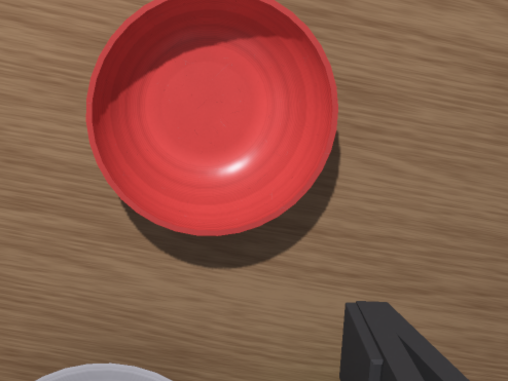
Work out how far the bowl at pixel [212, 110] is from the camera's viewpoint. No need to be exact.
34 cm.
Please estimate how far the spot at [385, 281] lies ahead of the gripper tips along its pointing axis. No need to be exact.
25 cm.
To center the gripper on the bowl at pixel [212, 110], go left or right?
Right.
